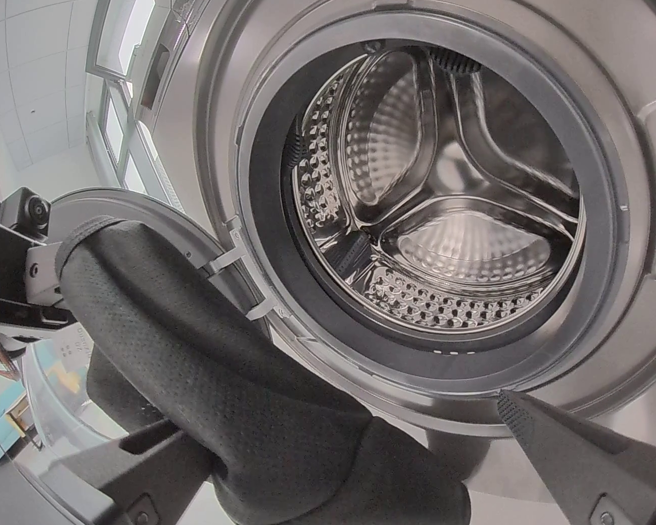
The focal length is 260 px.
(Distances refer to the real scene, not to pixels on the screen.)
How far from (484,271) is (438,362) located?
257 mm

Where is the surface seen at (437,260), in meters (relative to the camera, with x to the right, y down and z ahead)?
(0.214, -0.003, 0.482)

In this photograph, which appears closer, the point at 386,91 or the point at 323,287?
the point at 323,287

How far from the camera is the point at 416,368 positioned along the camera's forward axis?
0.26m

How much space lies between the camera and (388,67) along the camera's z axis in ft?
1.18

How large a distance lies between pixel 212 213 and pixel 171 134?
0.12 meters

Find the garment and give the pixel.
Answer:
(266, 419)

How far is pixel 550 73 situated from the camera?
73 millimetres

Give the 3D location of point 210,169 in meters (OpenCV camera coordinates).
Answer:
(-0.137, -0.106, 0.283)

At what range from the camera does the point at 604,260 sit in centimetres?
9.1

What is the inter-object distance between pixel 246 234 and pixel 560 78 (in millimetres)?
307

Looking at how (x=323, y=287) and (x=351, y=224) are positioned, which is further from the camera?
(x=351, y=224)

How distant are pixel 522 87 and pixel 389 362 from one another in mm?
272

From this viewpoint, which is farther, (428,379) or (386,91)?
(386,91)

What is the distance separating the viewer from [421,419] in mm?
271

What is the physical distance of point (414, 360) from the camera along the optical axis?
27.0 centimetres

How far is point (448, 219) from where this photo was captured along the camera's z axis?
43.3 cm

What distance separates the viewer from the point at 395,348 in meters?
0.29
